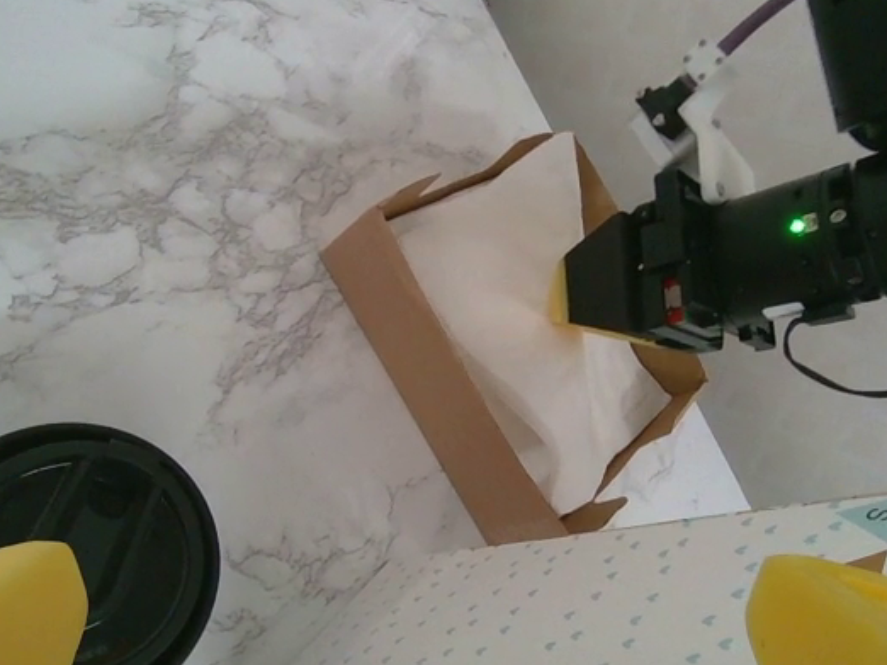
left or right the short black cylinder seen at [136, 567] ... left
end effector tip to the brown napkin box seen at [430, 363] distance ... 25.4 centimeters
